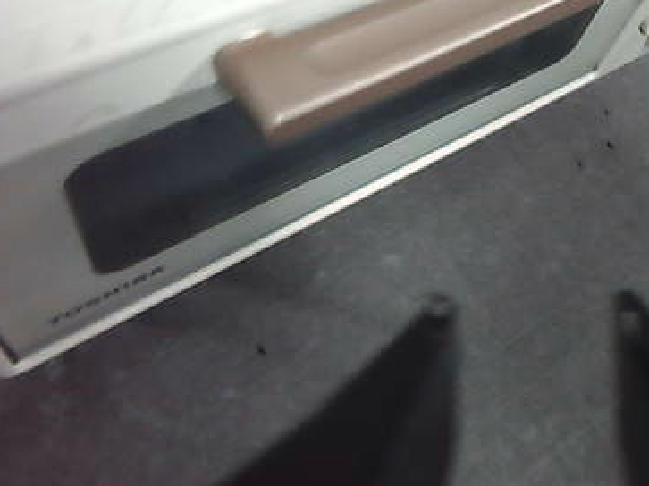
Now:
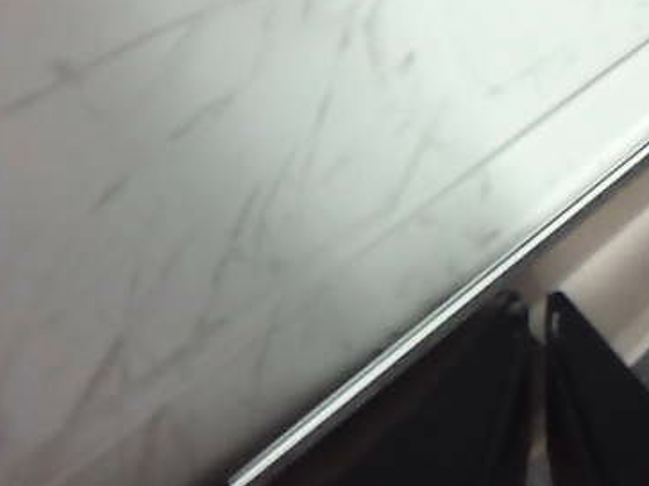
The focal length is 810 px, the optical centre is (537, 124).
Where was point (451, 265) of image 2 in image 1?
out of view
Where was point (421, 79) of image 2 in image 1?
out of view
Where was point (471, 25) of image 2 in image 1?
out of view
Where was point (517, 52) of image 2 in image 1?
out of view
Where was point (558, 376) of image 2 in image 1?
on the gripper
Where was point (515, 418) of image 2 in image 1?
on the gripper
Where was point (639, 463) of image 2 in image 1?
on the gripper
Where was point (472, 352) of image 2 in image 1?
on the gripper
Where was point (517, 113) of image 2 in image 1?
out of view
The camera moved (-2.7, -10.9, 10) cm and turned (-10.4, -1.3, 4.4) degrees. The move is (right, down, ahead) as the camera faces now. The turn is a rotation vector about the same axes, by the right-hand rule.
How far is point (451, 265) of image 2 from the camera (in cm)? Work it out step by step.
Match in image 1: out of view, so can't triangulate
Estimated depth ≈ 11.9 cm
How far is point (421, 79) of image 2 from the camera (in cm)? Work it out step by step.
Match in image 1: out of view, so can't triangulate
Estimated depth ≈ 12.8 cm
